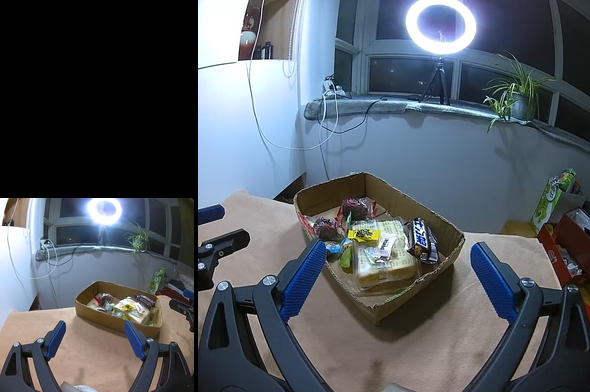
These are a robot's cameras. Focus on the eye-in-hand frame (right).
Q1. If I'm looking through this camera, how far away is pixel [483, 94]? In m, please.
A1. 1.116 m

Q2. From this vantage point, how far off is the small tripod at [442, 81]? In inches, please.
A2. 22.6 in

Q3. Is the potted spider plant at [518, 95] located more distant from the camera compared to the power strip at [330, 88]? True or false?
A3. False

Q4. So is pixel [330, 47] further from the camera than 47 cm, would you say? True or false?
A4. True

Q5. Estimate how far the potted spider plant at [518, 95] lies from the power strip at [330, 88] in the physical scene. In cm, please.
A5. 82.1 cm

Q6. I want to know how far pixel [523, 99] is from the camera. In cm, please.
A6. 45.6 cm

